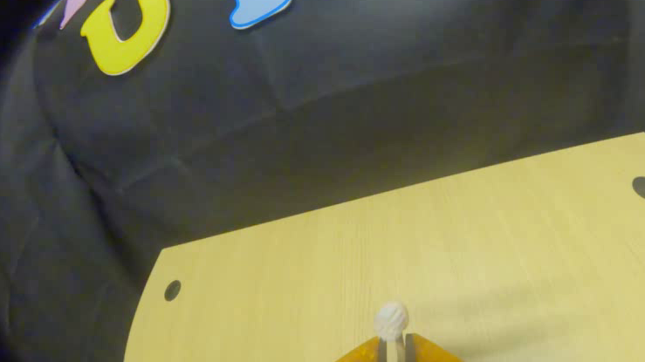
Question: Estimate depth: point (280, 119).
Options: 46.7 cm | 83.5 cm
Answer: 46.7 cm

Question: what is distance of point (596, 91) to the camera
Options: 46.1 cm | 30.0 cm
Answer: 30.0 cm

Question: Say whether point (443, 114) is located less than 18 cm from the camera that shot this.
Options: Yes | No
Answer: No

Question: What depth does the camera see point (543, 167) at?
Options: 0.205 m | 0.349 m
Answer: 0.349 m

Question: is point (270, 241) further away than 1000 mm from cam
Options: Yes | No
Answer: No

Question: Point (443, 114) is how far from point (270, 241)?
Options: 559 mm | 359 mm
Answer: 359 mm

